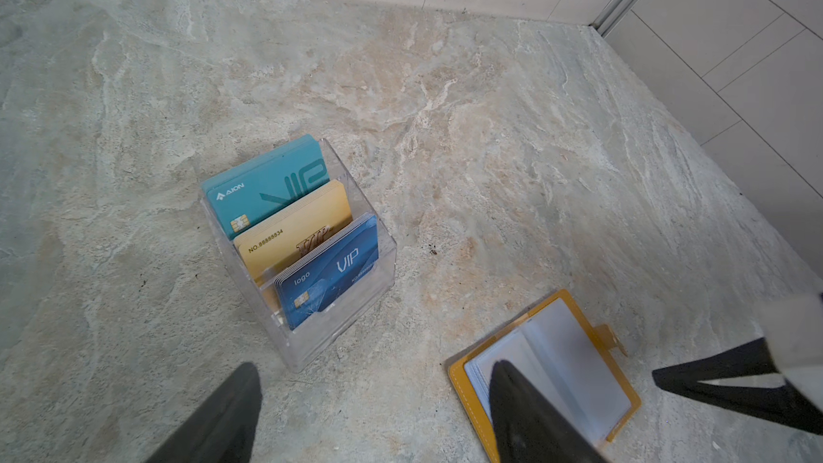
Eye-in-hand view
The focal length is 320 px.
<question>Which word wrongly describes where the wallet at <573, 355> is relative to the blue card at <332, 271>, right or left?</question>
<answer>Left</answer>
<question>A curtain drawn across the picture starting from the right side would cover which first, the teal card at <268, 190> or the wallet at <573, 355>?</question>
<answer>The wallet</answer>
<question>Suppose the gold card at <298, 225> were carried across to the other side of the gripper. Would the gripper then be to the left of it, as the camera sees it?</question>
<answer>Yes</answer>
